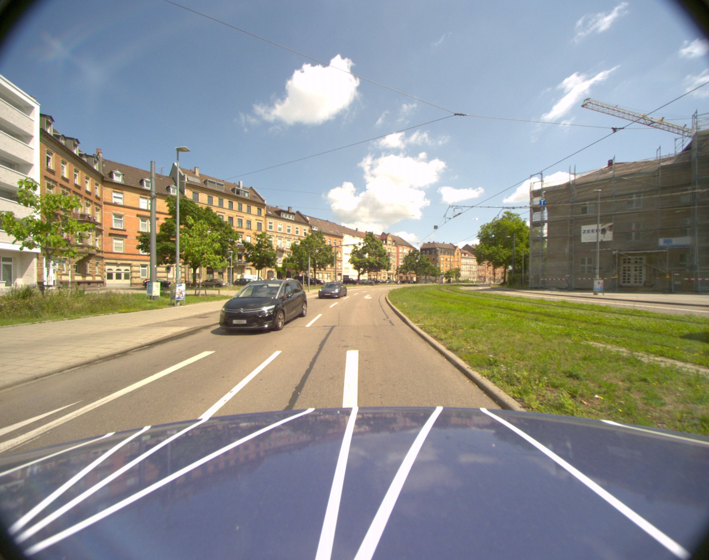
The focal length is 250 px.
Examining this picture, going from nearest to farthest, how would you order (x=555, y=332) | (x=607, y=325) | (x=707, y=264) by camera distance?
(x=555, y=332), (x=607, y=325), (x=707, y=264)

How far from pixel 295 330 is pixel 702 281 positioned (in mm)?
38289

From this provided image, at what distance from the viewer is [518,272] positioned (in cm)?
4185

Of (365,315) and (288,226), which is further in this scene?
(288,226)

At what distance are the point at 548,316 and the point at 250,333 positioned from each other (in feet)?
36.1

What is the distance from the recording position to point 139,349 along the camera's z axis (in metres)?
6.20

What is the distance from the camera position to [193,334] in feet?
26.6

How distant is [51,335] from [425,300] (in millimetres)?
16599

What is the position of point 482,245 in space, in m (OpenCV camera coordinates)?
(28.98, -8.53, 57.17)

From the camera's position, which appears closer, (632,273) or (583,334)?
(583,334)

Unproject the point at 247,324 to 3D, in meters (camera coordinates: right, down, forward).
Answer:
(-3.09, 1.18, 7.10)

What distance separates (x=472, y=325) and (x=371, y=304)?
879cm

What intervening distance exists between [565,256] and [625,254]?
511 centimetres

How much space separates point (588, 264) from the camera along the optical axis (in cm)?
2913

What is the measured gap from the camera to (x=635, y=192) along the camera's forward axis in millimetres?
25605

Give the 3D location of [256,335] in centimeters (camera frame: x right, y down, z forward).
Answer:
(-308, 165, 773)

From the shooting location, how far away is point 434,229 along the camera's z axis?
20.3m

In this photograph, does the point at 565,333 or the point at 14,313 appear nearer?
the point at 565,333

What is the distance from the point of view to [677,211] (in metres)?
24.8

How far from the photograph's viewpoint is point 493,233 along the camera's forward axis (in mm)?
60751

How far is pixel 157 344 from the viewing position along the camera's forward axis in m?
6.66

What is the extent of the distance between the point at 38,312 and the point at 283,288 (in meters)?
8.98

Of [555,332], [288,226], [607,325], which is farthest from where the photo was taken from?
[288,226]
